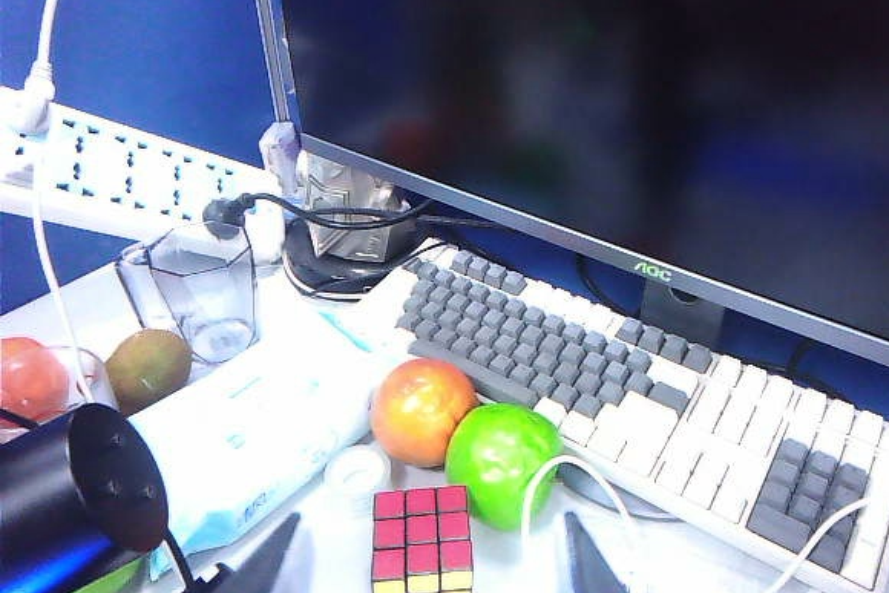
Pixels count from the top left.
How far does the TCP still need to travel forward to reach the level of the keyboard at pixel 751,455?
The keyboard at pixel 751,455: 27.8 centimeters.
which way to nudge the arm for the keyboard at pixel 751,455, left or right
Going by the photo, right.
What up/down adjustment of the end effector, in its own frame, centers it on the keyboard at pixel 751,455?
You'd move 29.0 centimeters down.
